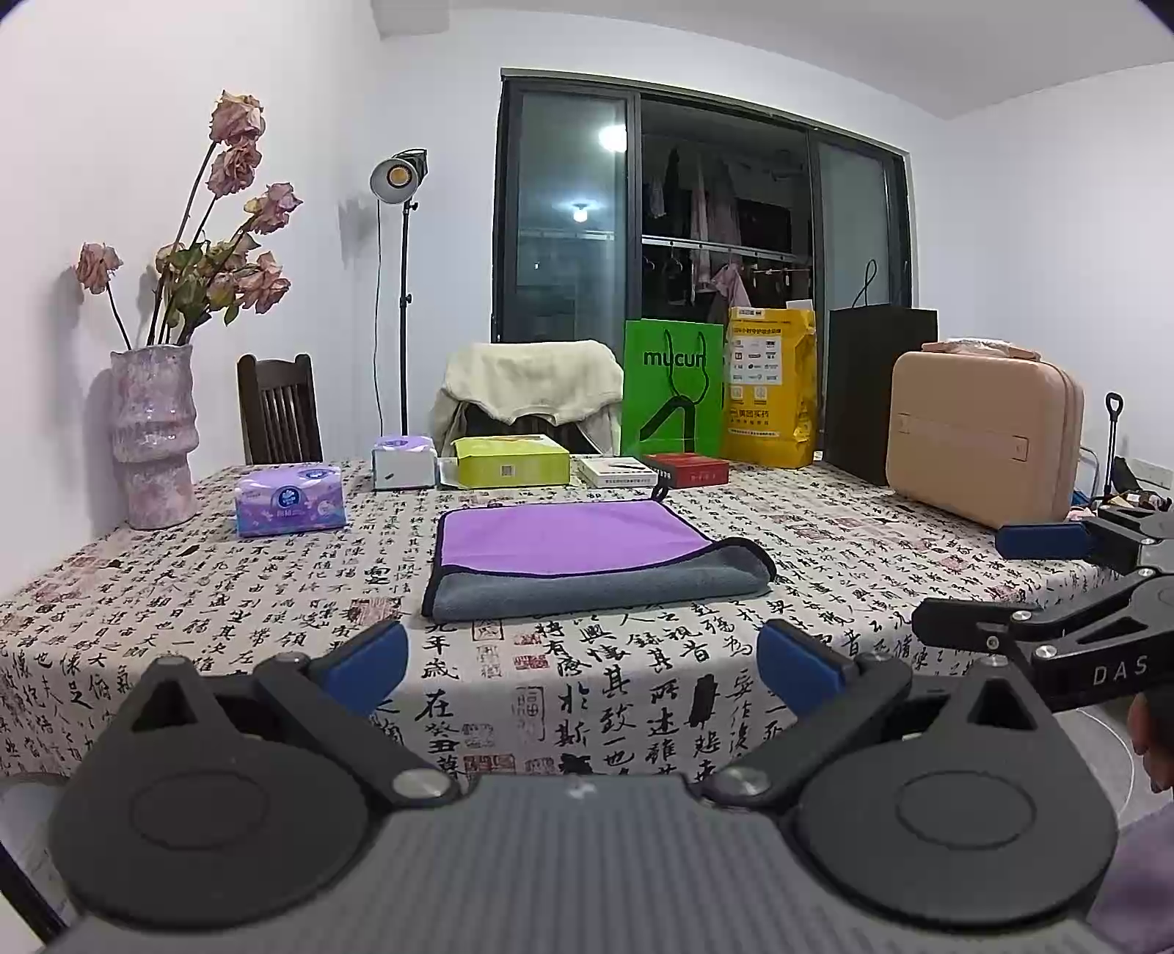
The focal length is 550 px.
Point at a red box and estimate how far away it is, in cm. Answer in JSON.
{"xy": [682, 468], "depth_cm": 84.1}
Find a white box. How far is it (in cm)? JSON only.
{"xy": [401, 461], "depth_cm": 79.5}
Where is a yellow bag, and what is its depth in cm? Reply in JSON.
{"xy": [768, 343], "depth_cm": 97.8}
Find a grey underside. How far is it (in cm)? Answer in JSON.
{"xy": [731, 571], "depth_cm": 46.1}
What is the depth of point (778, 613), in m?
0.420
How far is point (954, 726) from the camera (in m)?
0.061
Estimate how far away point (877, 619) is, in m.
0.396
